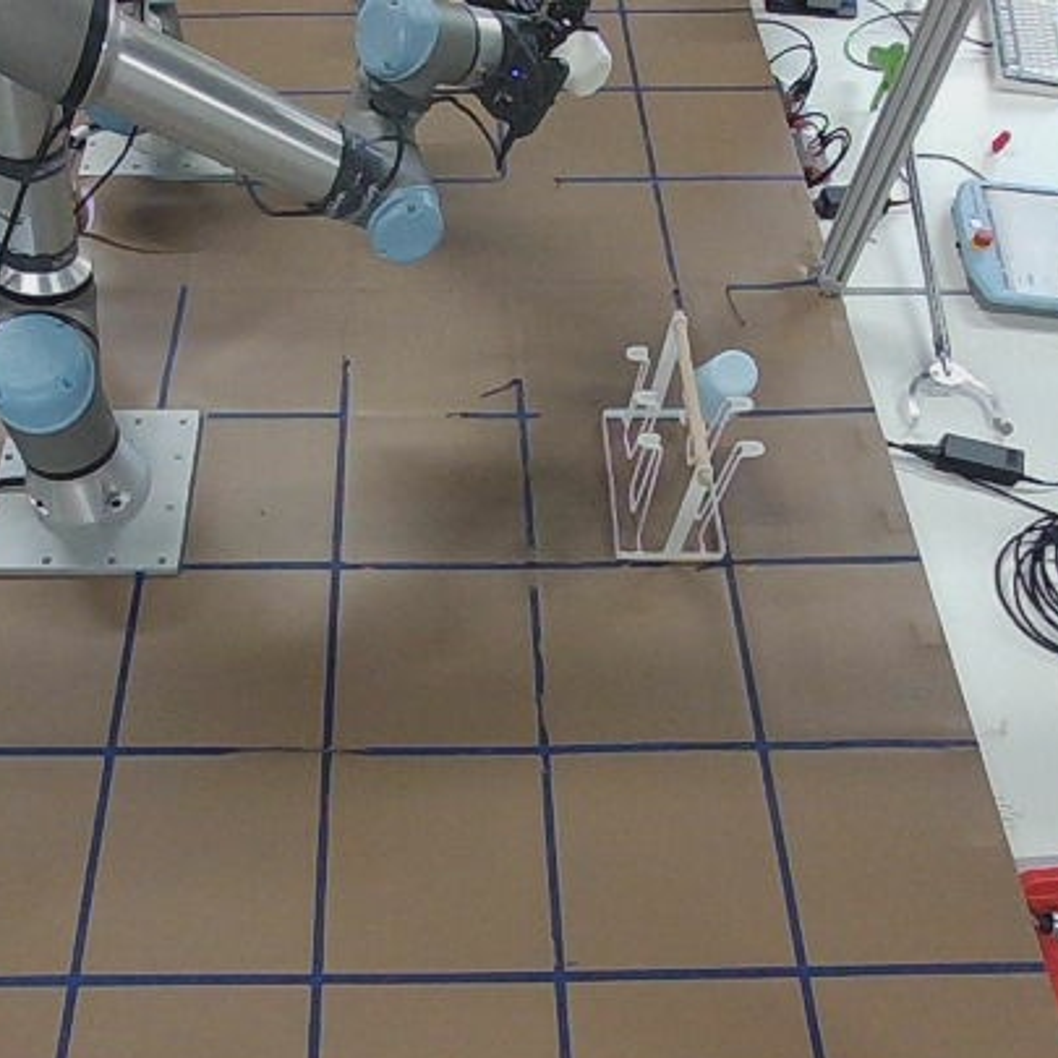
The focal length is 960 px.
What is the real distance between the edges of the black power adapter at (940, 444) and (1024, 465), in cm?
11.2
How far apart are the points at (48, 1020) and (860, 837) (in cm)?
83.6
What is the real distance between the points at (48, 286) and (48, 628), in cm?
38.8
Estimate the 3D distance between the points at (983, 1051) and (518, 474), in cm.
79.6
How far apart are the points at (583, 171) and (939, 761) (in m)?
1.05
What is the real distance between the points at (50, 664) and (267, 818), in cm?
32.4
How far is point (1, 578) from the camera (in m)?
1.18
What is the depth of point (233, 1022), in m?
0.93
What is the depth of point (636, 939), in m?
0.96
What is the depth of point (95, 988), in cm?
94.3
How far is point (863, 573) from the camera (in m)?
1.16
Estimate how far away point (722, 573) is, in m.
1.17
